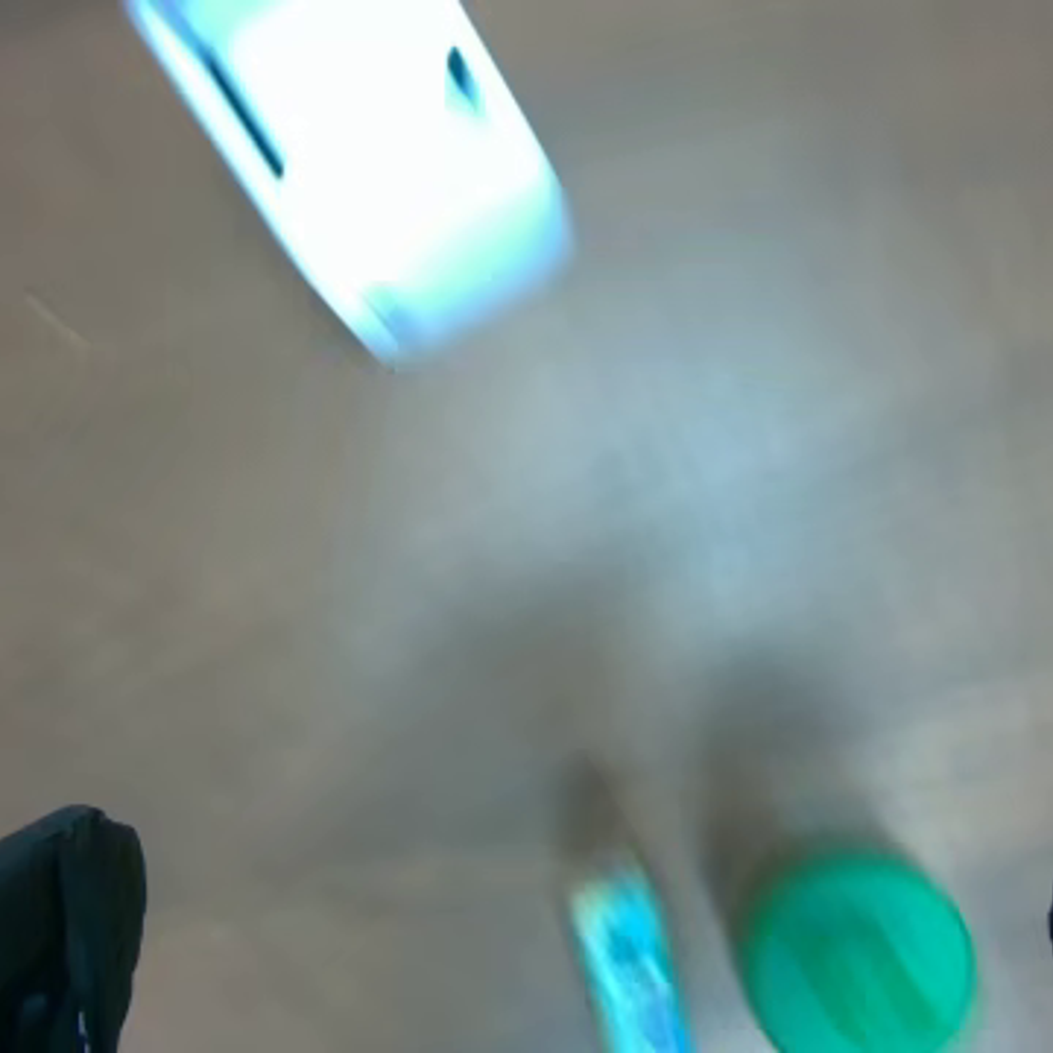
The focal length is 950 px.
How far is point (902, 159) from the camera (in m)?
0.384
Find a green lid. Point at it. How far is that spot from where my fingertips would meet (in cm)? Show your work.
Where the fingertips would meet: at (578, 864), depth ≈ 9.5 cm
Green lid: at (855, 934), depth ≈ 27.4 cm
Forward = object depth - fingertip depth = 27.4 - 9.5 = 17.9 cm
Right of the fingertips ≈ 7.8 cm
Down from the fingertips ≈ 8.4 cm
Straight-line distance = √(forward² + right² + down²) = √(17.9² + 7.8² + 8.4²) = 21.3 cm
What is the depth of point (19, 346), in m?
0.388
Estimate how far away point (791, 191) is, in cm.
38.4
